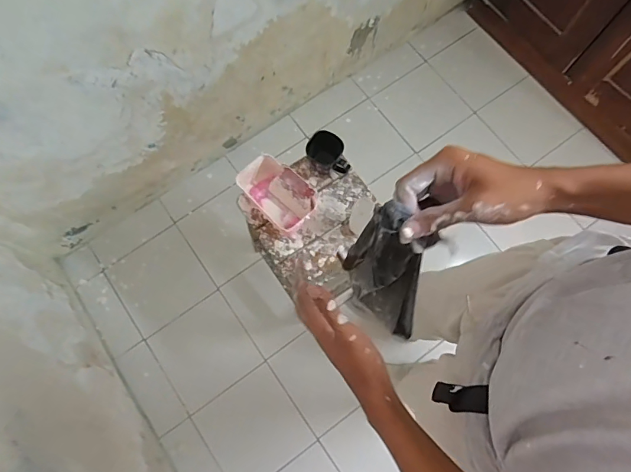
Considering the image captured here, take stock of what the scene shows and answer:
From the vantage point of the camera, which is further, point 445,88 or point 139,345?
point 445,88

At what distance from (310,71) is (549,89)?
96.0cm

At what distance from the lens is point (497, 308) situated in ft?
1.655

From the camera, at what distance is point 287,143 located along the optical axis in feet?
5.396

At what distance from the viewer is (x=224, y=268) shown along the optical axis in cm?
150.0

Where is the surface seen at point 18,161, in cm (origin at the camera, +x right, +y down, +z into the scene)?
(-74.5, -18.7, 105.4)

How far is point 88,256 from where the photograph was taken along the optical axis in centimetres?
151.3

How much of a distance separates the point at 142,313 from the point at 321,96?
1.052 m

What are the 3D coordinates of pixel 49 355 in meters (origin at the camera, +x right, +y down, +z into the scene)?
(-0.716, 0.322, 1.132)

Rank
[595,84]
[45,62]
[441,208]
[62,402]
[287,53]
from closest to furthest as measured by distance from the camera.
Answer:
[441,208] → [45,62] → [62,402] → [287,53] → [595,84]

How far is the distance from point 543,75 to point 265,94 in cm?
111.0

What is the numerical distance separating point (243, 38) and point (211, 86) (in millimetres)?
171

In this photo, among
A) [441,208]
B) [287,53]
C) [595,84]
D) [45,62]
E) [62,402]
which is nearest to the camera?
[441,208]

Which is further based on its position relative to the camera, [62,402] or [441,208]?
[62,402]

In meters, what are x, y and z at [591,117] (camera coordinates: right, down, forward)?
(1.036, -0.445, 1.578)

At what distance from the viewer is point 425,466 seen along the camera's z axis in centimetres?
39.5

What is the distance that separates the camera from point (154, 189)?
152.5 cm

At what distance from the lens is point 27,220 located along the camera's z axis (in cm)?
125.5

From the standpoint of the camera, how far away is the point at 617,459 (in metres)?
0.278

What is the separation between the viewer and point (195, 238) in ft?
5.041

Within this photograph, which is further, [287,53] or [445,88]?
[445,88]

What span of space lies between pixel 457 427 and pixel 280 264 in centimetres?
58.7

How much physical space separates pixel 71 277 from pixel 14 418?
72.4 centimetres
